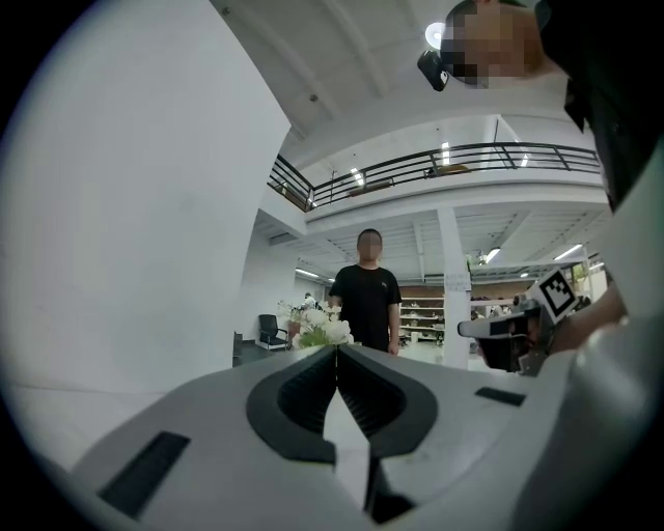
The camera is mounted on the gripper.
Q1. Which sits in front relative to the camera, pixel (263, 201) or pixel (292, 137)?
(a) pixel (292, 137) (b) pixel (263, 201)
A1. (b) pixel (263, 201)

Q2. Which sits in front relative to the camera, pixel (255, 353) or pixel (420, 307)?
(a) pixel (255, 353) (b) pixel (420, 307)
A2. (a) pixel (255, 353)

Q3. Which sits in front relative to the camera, pixel (232, 210) or pixel (205, 363)?
(a) pixel (232, 210) (b) pixel (205, 363)
A3. (b) pixel (205, 363)

Q4. Looking at this photo, what's the depth of pixel (429, 222)?
(a) 3.2 ft (b) 5.1 ft (c) 8.2 ft (d) 2.0 ft
A4. (c) 8.2 ft

